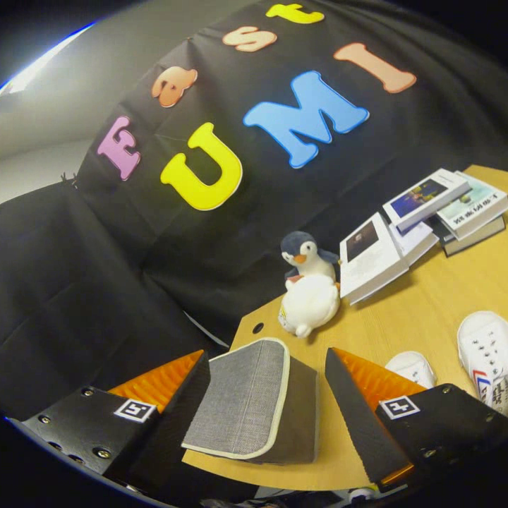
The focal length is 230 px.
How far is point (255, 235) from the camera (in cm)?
87.0
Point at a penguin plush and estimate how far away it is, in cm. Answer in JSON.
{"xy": [312, 262], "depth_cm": 63.5}
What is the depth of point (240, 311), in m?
1.09
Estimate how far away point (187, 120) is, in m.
0.69
